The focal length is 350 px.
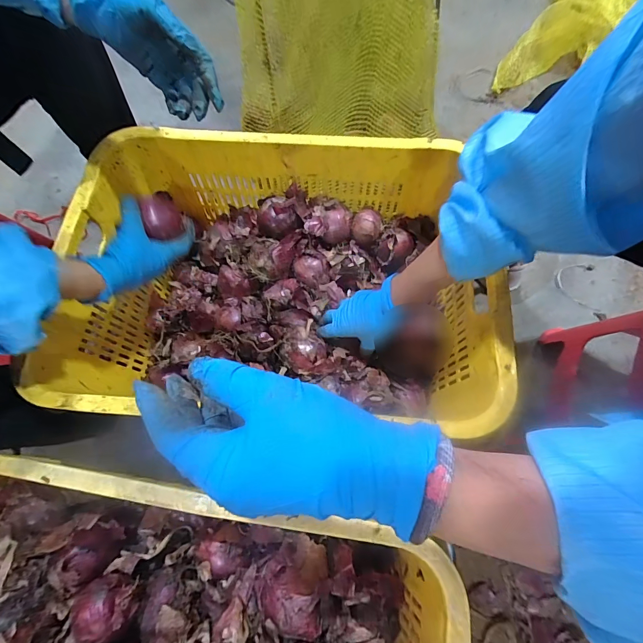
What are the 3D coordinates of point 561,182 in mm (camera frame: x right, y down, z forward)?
(178, -103, 257)

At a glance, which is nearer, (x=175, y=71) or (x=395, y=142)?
(x=175, y=71)

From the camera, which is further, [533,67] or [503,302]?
[533,67]

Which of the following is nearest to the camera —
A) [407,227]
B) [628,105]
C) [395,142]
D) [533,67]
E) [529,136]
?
[628,105]

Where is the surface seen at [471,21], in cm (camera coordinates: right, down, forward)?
(54.6, -109.4, 126.8)

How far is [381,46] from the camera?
0.525 meters

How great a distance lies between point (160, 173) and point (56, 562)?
0.583m

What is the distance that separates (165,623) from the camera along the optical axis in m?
0.429

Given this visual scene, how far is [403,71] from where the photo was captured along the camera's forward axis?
1.852 ft

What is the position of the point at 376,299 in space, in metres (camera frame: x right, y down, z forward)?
(0.080, -0.032, 0.507)

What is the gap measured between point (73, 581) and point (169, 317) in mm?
406

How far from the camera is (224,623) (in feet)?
1.388

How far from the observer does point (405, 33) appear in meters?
0.525

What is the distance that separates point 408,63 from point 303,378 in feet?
1.739

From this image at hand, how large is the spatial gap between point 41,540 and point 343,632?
401 millimetres

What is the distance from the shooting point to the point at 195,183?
0.627m

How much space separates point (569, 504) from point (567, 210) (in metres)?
0.219

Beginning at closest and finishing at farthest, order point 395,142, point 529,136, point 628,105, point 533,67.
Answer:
point 628,105 → point 529,136 → point 395,142 → point 533,67

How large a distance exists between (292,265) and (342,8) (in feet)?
1.254

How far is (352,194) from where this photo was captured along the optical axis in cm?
63.1

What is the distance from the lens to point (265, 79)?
1.873ft

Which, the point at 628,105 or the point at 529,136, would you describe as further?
the point at 529,136

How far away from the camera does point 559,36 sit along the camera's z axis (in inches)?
40.47
